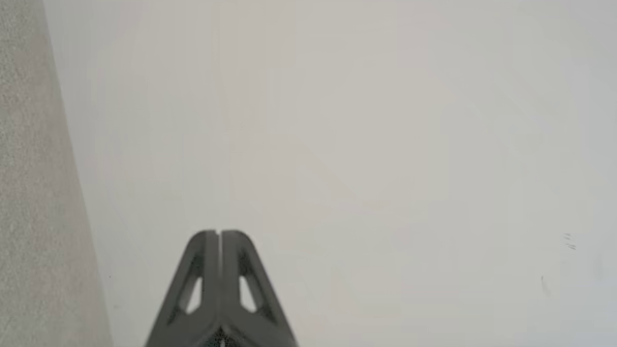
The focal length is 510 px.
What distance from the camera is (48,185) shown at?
343mm

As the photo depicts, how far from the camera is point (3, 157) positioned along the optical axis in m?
0.271

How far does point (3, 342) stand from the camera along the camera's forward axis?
0.882 feet

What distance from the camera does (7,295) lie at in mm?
276

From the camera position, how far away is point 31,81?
0.315 metres

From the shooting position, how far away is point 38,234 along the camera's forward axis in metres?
0.320

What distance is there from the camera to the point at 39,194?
1.069 feet

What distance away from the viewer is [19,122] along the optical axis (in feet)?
0.958
